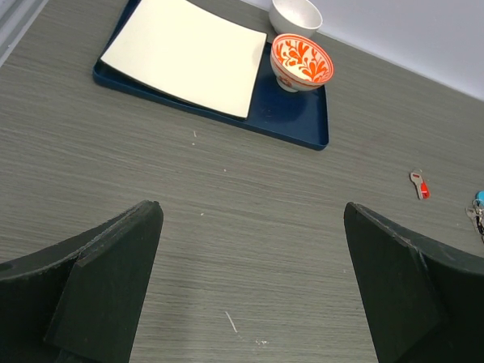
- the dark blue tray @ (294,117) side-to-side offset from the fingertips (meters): right by 0.063
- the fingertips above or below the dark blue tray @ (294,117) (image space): below
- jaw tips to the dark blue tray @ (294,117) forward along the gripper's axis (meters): 0.320
